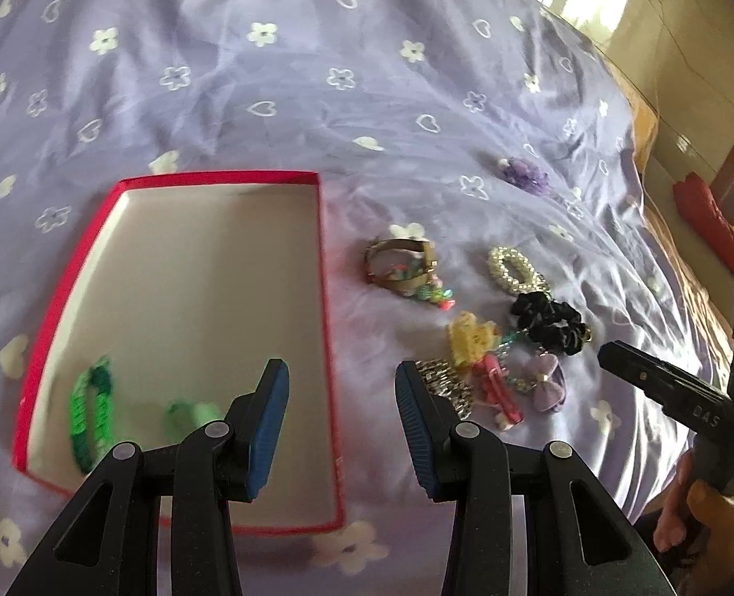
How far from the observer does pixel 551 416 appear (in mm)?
215

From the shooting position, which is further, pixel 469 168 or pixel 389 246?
pixel 469 168

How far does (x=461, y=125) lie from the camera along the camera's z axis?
462 mm

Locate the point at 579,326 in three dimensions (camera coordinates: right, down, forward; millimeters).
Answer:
(207, 29, 265)

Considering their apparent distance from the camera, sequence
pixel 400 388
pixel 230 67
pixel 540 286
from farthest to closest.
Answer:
pixel 230 67
pixel 540 286
pixel 400 388

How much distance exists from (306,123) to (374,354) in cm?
29.7

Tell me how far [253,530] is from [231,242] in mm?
217

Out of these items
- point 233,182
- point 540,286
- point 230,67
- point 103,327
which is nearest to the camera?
point 103,327

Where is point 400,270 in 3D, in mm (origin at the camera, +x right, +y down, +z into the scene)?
(28, -23, 269)

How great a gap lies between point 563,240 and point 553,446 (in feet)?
1.212

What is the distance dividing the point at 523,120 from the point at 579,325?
0.451 metres

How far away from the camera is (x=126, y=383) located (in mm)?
166

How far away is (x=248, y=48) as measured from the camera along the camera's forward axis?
33.5 centimetres

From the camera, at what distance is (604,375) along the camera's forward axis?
25.7cm

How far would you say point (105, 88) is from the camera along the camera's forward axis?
0.844 feet

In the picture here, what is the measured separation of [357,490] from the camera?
164mm

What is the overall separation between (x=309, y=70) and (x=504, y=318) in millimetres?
422

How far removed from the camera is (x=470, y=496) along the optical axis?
0.057 meters

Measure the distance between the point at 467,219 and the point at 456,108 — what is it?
0.926 ft

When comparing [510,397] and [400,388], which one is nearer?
[400,388]

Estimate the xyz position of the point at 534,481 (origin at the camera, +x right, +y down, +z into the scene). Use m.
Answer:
(0.044, 0.047, 0.066)

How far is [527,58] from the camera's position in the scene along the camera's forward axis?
1.457 ft

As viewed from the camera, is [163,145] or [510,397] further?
[163,145]
